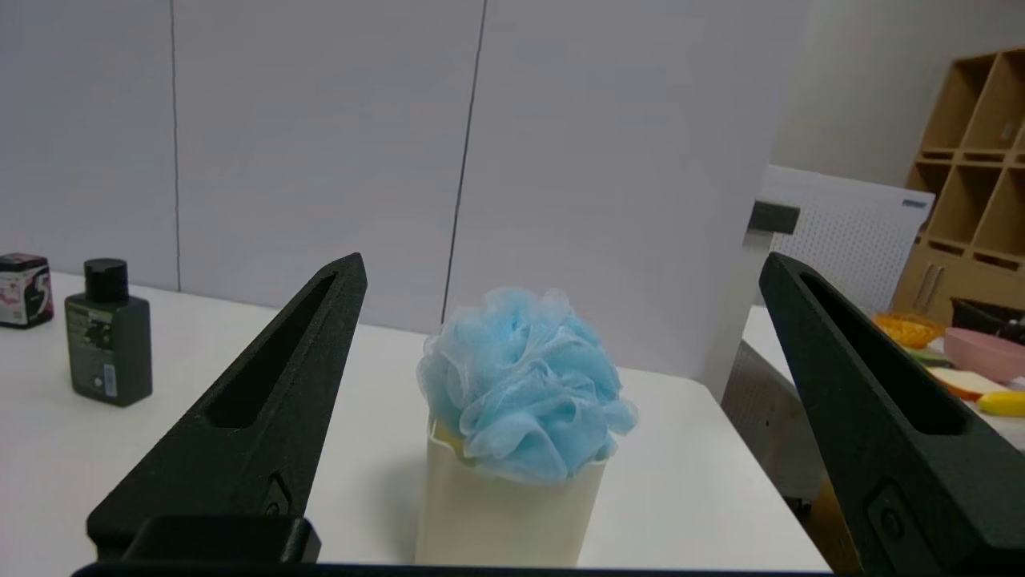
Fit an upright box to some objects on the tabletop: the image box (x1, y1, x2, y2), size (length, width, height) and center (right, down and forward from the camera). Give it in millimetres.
1. white plastic container: [416, 426, 605, 567], [108, 7, 113], [-8, 167, 340] mm

